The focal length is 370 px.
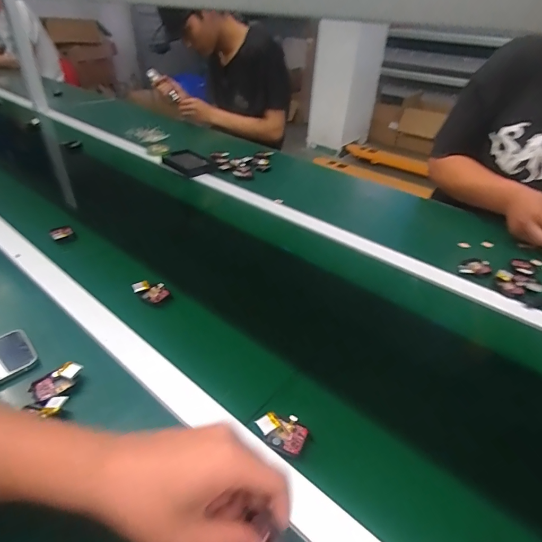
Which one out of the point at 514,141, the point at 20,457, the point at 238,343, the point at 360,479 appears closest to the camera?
the point at 20,457

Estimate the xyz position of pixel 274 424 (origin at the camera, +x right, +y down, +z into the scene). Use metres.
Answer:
(0.004, 0.162, 0.389)

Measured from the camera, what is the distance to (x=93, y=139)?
1326 mm

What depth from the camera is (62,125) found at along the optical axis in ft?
4.779

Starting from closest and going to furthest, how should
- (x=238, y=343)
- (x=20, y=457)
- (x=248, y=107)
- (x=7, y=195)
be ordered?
1. (x=20, y=457)
2. (x=238, y=343)
3. (x=7, y=195)
4. (x=248, y=107)

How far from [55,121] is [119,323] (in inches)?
51.38

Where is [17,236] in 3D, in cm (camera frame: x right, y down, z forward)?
(-47.5, -6.5, 68.9)

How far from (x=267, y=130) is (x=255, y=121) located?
0.177 feet

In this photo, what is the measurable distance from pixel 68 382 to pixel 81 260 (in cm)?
34.2

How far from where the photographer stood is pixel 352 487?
1.193 ft

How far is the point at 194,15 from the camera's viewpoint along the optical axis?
104.2 cm

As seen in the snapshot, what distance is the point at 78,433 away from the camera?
0.880 feet

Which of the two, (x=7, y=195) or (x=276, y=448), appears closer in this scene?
(x=276, y=448)

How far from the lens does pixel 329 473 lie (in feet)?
1.219

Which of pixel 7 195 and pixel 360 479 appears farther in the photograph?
pixel 7 195

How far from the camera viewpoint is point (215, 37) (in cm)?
118.8

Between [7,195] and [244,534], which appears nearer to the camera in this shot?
[244,534]

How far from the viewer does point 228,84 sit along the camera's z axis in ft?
4.411

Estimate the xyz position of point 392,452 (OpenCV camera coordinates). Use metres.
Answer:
(0.127, 0.189, 0.383)

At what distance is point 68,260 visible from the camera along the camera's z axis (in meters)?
0.709

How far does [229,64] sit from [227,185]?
2.051ft

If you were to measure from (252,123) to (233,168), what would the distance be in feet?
1.333

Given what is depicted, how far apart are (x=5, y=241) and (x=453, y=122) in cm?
96.9
